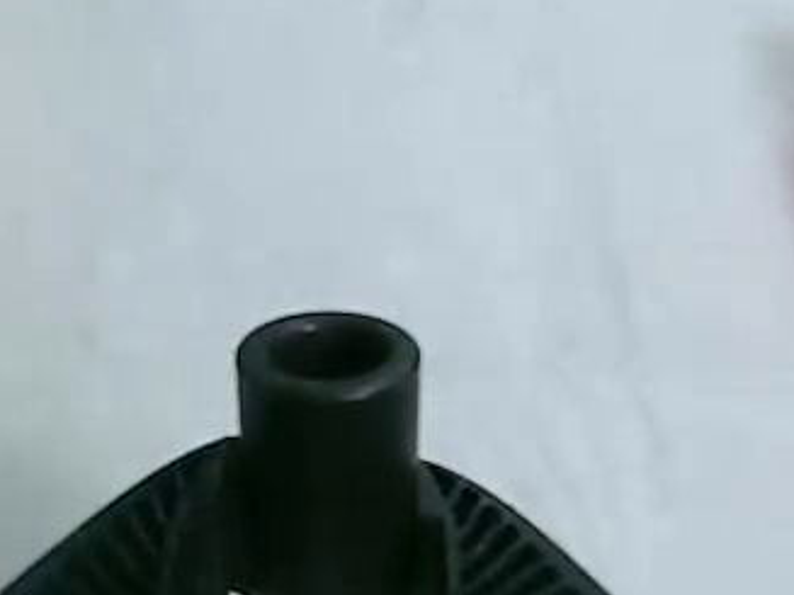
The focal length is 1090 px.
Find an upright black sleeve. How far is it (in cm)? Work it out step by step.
Pixel: (324, 399)
Edges: (241, 494), (421, 494)
Apparent size = 421 - 241 = 180 px
Physical size ~ 2.1 cm
Depth = focal length * physical size / apparent size = 1090 * 2.1 / 180 = 12.7 cm
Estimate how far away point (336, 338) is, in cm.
13.5
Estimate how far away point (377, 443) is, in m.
0.122
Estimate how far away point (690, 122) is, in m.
0.277
